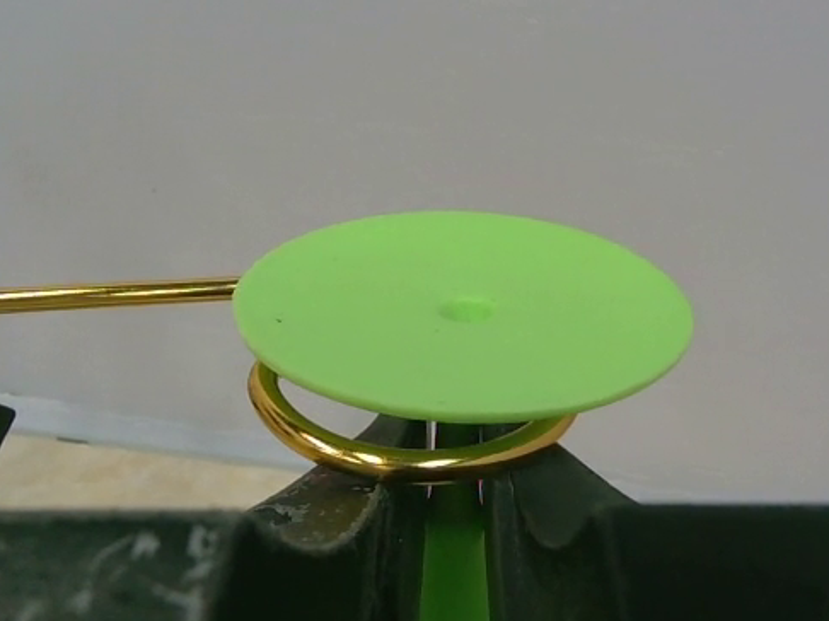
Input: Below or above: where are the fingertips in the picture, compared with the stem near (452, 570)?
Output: Above.
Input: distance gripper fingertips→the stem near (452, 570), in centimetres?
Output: Approximately 5.0 cm.
